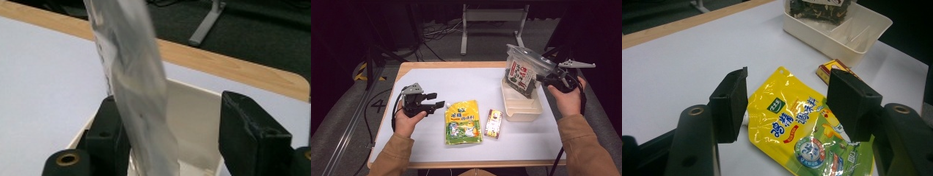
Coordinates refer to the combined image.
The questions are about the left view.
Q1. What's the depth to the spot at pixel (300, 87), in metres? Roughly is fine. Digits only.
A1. 0.41

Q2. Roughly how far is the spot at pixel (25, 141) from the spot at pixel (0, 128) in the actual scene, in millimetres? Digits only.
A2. 44

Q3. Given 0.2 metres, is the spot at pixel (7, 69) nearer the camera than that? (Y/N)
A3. N

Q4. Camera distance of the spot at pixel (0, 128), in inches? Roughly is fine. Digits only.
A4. 13

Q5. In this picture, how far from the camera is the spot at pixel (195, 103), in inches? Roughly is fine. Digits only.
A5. 11

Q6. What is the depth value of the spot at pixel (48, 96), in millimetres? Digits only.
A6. 380

